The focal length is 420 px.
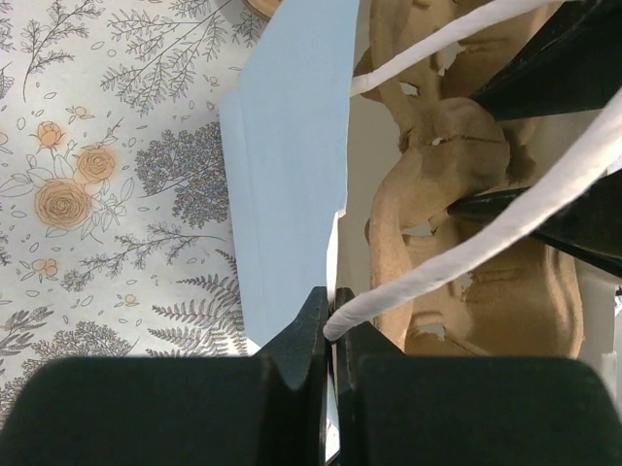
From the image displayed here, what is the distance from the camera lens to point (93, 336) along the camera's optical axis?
0.356 meters

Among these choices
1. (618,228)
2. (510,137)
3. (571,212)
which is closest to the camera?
(618,228)

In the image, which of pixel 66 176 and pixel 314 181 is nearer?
pixel 314 181

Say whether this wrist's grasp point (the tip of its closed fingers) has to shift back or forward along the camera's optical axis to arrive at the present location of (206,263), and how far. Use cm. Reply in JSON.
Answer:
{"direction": "forward", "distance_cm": 23.1}

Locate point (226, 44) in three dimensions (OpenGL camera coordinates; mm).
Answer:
(-75, 171, -384)

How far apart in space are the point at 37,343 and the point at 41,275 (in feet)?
0.178

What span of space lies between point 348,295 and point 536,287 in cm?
8.6

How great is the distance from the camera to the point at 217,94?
1.253 feet

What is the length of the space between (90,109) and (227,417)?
0.385 metres

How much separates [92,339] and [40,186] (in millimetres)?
130

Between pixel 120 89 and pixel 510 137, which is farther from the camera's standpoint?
pixel 120 89

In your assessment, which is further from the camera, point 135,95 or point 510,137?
point 135,95

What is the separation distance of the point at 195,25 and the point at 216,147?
108 millimetres

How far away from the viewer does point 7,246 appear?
0.340m

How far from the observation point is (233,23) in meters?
0.385

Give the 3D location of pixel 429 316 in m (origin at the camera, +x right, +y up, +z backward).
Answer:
(0.052, -0.037, -0.181)

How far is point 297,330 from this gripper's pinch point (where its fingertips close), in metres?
0.051

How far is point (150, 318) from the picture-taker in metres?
0.368

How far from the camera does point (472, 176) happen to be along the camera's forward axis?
15.9 cm

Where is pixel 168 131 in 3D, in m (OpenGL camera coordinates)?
(-0.122, 0.088, -0.371)

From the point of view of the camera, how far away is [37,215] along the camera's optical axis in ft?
1.133

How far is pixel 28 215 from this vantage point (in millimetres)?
344

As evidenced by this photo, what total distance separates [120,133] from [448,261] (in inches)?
13.50

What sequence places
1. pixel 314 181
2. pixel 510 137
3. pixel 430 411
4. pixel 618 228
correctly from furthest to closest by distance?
pixel 510 137 > pixel 314 181 > pixel 618 228 > pixel 430 411

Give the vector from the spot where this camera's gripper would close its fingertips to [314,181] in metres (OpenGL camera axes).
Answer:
(-0.007, 0.039, -0.005)

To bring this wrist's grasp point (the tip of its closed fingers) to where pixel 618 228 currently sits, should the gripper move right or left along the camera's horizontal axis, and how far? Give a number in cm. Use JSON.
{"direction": "right", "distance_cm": 5.6}

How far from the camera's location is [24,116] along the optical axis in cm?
34.3
